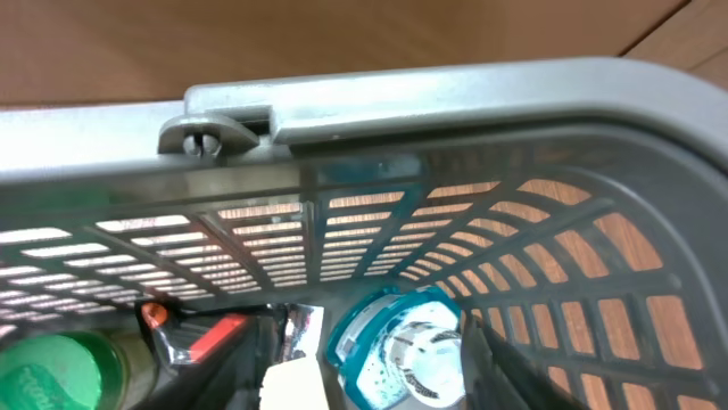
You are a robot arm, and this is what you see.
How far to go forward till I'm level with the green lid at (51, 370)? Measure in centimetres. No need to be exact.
around 7 centimetres
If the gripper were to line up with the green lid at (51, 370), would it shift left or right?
left
